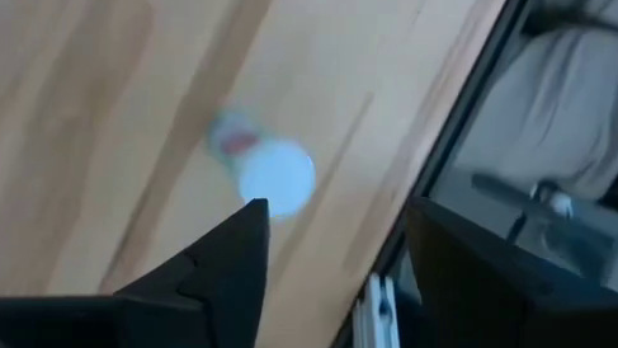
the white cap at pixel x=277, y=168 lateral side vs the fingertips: Left.
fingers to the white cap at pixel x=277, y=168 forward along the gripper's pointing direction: 0.03 m.
